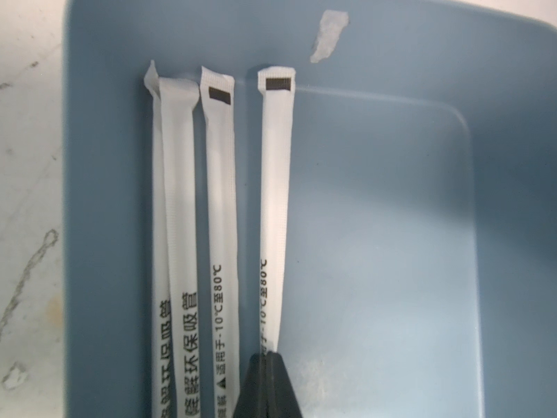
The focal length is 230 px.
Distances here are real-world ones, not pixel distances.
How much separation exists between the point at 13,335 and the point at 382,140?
0.168 meters

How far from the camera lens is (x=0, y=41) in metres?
0.084

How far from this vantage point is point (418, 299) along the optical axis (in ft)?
0.392

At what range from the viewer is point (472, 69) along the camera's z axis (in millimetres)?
103

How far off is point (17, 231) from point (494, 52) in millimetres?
187

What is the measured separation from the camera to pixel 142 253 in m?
0.083

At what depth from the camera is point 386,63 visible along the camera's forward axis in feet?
0.326

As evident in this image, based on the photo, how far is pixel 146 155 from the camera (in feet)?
0.282

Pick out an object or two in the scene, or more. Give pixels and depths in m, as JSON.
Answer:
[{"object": "storage box", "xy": [444, 253], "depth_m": 0.126}]

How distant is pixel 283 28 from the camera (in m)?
0.083

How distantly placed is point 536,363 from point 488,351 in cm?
1.8

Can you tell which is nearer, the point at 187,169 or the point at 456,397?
the point at 187,169

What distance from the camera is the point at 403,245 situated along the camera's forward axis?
119mm

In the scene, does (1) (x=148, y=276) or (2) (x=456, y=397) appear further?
(2) (x=456, y=397)

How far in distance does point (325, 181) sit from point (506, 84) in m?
0.083

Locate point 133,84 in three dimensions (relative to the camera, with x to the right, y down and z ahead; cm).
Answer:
(-5.0, -4.0, 8.1)

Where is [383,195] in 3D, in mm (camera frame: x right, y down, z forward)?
(51, -6, 118)
